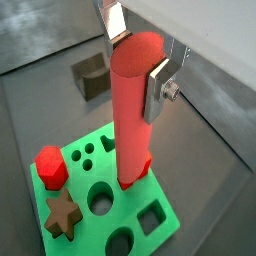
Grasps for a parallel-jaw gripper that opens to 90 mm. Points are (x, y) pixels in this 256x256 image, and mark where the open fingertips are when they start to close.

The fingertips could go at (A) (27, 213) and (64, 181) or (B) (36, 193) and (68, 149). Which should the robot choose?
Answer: B

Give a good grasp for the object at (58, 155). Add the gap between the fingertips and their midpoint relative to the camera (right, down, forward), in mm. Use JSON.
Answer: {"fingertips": [[36, 185], [69, 156]], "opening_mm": 70, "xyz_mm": [-142, 62, 310]}

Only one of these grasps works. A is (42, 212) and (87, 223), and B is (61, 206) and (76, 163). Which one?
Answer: A

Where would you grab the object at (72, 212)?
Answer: [[46, 241], [79, 195]]

